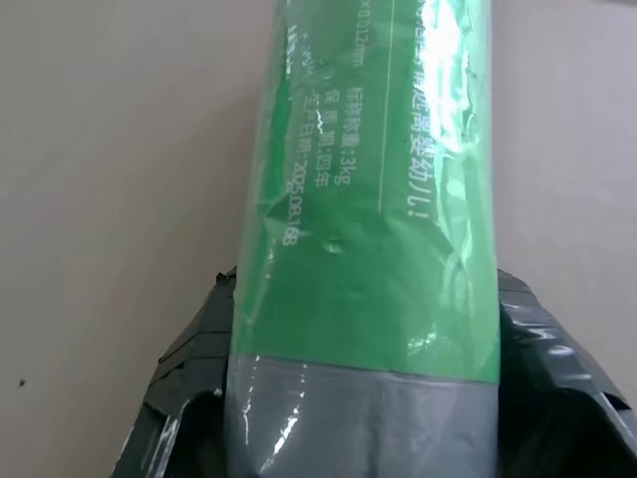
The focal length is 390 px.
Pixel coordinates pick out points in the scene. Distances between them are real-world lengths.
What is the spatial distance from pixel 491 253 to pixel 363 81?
3.4cm

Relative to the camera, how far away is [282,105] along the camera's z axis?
6.6 centimetres

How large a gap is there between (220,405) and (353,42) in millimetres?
61

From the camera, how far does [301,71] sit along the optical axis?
0.213ft

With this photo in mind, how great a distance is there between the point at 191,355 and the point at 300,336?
21 millimetres

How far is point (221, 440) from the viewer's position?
6.2 centimetres

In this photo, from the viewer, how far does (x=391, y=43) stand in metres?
0.06

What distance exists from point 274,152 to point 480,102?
0.121 feet

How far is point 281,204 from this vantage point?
0.06 metres

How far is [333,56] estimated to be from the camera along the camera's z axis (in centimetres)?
6.3

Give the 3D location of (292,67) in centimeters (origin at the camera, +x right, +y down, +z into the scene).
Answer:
(-0.4, -2.9, 6.6)

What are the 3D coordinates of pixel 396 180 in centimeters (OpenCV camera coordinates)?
(1.2, -0.9, 5.8)

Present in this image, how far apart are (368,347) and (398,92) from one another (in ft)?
0.13

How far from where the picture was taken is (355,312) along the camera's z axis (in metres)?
0.06

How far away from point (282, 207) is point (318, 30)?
31mm

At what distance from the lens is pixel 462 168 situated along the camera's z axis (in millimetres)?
62

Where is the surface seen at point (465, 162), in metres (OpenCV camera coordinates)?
(0.024, -0.012, 0.062)

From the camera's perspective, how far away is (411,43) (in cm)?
6.2
